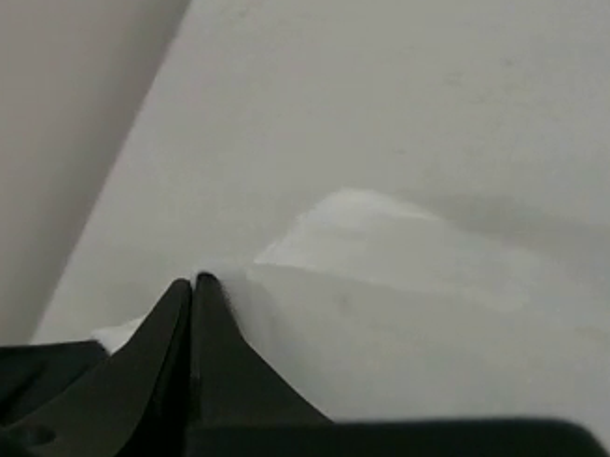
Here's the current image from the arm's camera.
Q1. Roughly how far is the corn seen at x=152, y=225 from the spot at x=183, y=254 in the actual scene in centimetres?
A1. I'd need a view that shows the corn, and this one doesn't.

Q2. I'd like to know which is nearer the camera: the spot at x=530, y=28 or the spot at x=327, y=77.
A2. The spot at x=530, y=28

